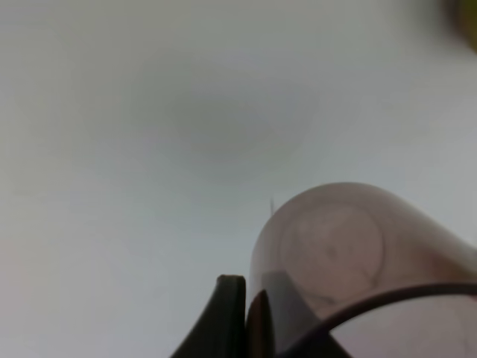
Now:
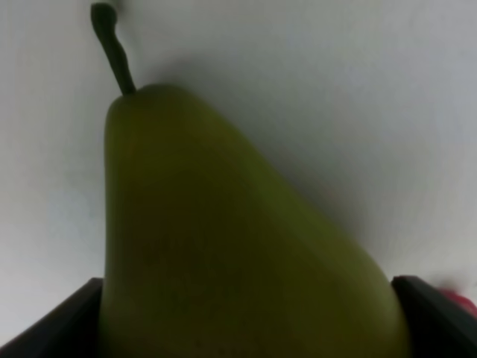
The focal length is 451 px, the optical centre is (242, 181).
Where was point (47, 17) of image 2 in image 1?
out of view
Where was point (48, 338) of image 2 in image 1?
on the gripper
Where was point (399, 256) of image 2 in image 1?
out of view
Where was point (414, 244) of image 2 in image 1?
out of view
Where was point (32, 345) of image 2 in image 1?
on the gripper
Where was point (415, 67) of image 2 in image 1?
out of view
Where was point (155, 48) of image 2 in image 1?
out of view
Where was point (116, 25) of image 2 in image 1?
out of view
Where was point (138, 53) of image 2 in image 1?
out of view
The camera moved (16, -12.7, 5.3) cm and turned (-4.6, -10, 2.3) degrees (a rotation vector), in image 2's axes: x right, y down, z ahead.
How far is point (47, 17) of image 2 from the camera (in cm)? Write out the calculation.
Same point in image 1: out of view, so can't triangulate
Depth by eye ≈ 10.9 cm
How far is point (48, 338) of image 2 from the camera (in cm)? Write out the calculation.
Same point in image 1: it moves with the camera, so can't triangulate
Depth by eye ≈ 8.8 cm
